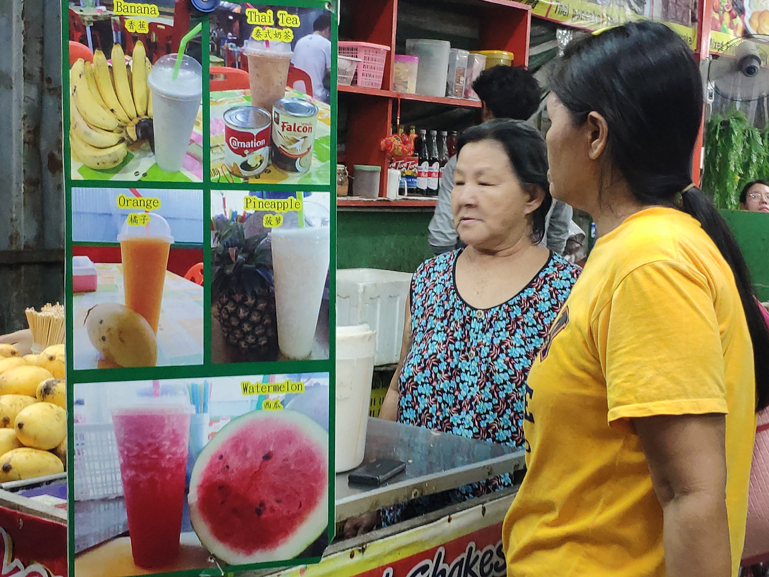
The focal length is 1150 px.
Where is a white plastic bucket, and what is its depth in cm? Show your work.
Location: (353, 392)
Endpoints: (348, 469), (356, 325)
Apparent size = sqrt((356 - 348)^2 + (469 - 325)^2) = 144 px
Physical size ≈ 25.0 cm
Depth = focal length * physical size / apparent size = 1150 * 25.0 / 144 = 199.7 cm
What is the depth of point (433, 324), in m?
2.648
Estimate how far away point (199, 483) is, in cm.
163.5
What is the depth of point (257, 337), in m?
1.623
